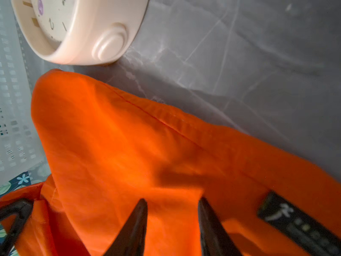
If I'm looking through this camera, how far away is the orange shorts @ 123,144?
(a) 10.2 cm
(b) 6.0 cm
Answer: a
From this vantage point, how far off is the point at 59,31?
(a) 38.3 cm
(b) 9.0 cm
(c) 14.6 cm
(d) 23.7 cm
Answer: b
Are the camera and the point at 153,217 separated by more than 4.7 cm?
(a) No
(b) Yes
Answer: b
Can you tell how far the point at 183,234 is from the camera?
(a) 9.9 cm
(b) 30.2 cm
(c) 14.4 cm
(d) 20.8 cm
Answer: a
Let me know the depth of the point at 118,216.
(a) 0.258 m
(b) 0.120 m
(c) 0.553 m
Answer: b
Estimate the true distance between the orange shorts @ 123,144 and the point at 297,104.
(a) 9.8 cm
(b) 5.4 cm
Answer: a
